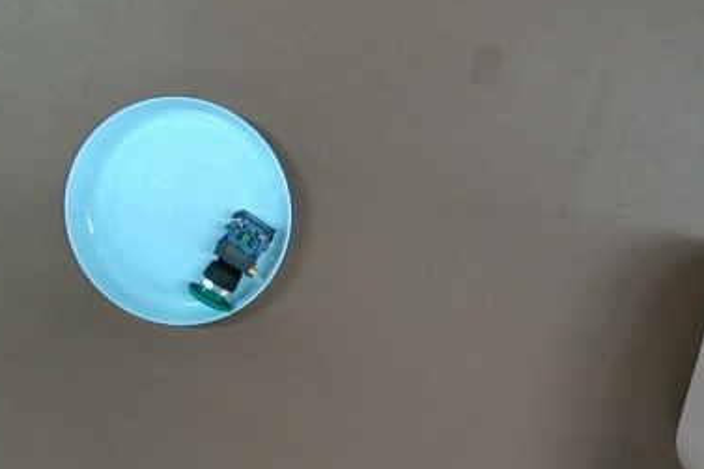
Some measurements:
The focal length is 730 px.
teleop here, will the light blue plate fit between the pads at 39 cm open? Write 1 for yes and 0 for no. Answer: 1
